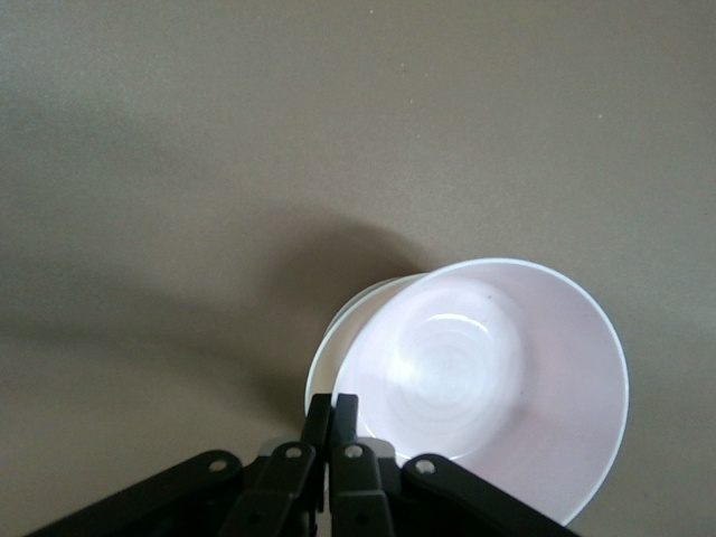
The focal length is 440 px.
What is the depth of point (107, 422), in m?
0.213
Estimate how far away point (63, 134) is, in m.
0.188
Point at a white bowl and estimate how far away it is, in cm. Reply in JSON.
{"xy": [490, 366], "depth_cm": 21.1}
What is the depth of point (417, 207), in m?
0.225
